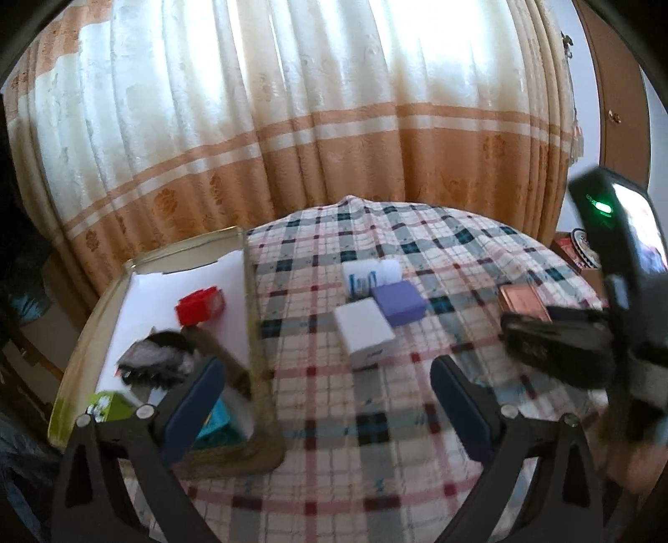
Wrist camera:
Tell me how far into the scene pixel (463,421) sits, measured from the camera.
(1) 7.2 centimeters (2) 29.5 centimeters (3) 14.6 centimeters
1

What's the camera depth reading for pixel (203,254)?
(1) 61.1 centimeters (2) 17.4 centimeters (3) 32.6 centimeters (4) 9.3 centimeters
3

Compare the depth of pixel (241,391) and pixel (239,435). Which is farther?
(1) pixel (239,435) (2) pixel (241,391)
2

Please compute the straight-line distance between pixel (239,435) and pixel (469,325).
(1) 12.3 centimeters (2) 7.6 centimeters (3) 20.0 centimeters
3

